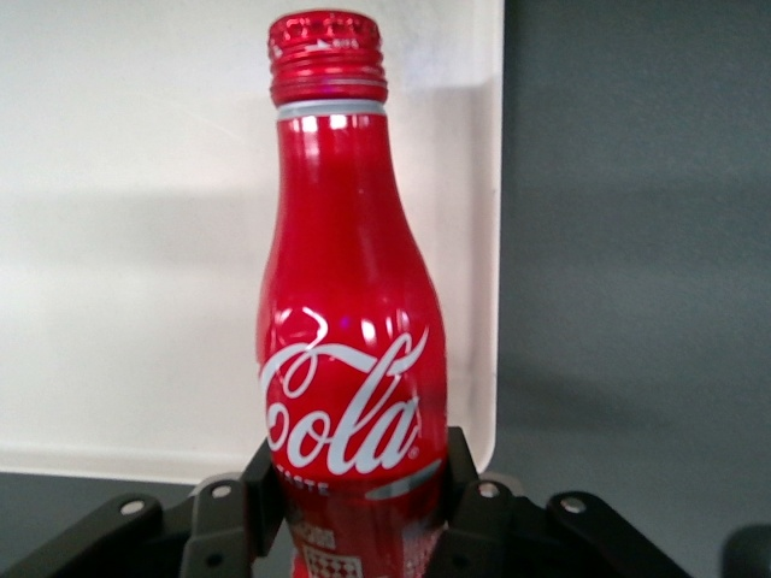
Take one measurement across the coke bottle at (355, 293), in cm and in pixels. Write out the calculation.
Real size: about 4.0 cm
Edges: (260, 296), (434, 291)
Size in pixels = sqrt((434 - 260)^2 + (296 - 291)^2) = 174 px
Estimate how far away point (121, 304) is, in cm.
21.2
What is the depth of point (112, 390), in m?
0.224
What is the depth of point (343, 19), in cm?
9.5
